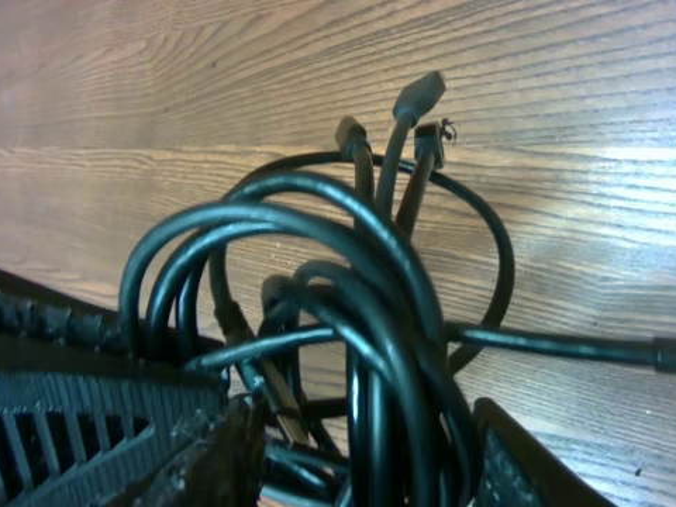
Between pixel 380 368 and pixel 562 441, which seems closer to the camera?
pixel 380 368

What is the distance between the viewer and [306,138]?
0.381 meters

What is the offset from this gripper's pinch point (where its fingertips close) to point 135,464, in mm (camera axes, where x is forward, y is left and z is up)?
(6, 50, -11)

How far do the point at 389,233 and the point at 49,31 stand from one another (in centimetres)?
78.0

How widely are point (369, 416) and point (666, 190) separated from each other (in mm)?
227

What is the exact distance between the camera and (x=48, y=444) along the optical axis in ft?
0.307

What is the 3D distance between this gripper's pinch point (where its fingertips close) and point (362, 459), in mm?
8

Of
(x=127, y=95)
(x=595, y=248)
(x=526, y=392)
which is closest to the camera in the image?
(x=595, y=248)

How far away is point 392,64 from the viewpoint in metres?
0.332

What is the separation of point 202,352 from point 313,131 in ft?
0.964

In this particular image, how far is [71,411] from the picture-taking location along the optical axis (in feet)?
0.303

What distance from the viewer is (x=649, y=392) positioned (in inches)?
9.18

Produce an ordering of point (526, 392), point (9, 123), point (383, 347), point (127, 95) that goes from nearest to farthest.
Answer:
point (383, 347) → point (526, 392) → point (127, 95) → point (9, 123)

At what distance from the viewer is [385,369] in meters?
0.089

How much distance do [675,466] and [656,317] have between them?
0.257ft

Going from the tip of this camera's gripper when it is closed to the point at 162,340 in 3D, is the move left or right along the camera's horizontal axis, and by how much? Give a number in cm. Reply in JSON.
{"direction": "left", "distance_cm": 4.6}

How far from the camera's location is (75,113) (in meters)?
0.624

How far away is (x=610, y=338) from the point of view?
24.4 cm

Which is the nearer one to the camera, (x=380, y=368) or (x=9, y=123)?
(x=380, y=368)

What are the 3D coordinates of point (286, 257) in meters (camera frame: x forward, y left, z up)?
(0.392, 0.043, -0.003)

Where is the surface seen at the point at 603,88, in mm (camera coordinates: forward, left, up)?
(248, -152, 95)

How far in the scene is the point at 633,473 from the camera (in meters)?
0.237

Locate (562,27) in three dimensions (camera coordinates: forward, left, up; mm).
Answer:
(261, -134, 135)

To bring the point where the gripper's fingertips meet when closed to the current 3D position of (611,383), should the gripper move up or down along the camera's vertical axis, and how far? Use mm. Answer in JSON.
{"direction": "down", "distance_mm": 39}

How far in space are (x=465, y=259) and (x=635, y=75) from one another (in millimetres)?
143

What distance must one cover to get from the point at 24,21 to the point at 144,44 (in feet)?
1.132
